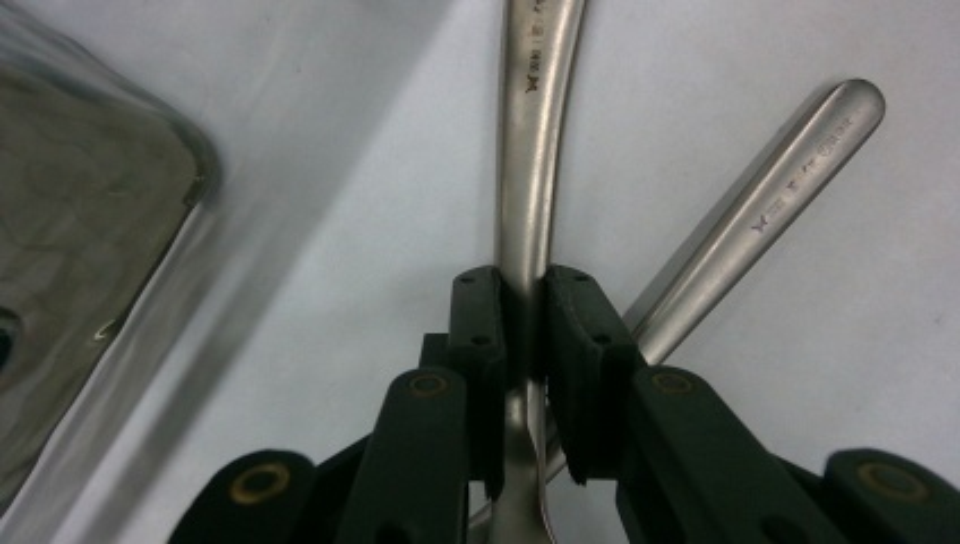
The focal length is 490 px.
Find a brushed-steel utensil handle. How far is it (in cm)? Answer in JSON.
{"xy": [825, 139], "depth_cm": 10.3}
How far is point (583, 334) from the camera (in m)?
0.074
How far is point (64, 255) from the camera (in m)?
0.076
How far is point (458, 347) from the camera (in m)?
0.071
